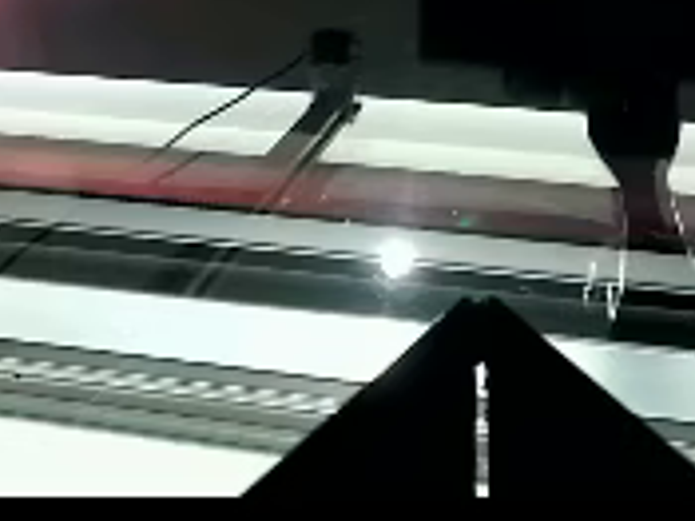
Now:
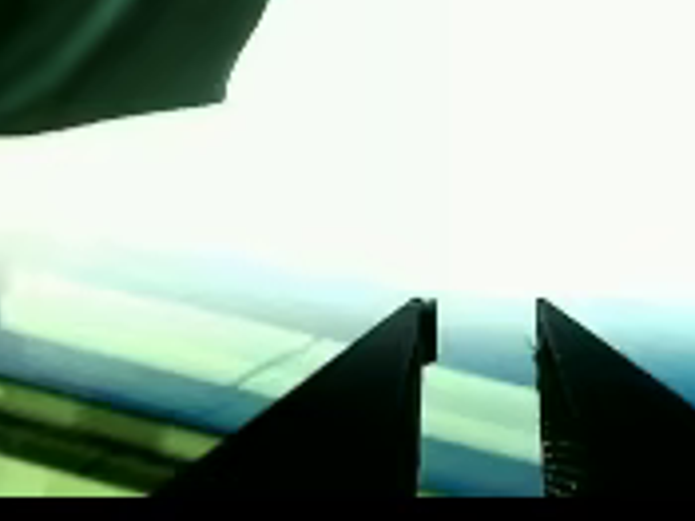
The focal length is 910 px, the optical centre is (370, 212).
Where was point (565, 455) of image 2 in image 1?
on the gripper
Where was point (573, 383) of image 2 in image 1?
on the gripper
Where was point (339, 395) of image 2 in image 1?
on the gripper
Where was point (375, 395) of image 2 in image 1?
on the gripper
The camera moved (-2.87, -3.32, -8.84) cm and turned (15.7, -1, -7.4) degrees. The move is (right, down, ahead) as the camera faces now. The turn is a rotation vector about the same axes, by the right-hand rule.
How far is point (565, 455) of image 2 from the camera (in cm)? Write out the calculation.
Match in image 1: it moves with the camera, so can't triangulate
Depth: about 13.5 cm
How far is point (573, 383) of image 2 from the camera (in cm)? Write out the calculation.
Match in image 1: it moves with the camera, so can't triangulate
Depth: about 12.9 cm
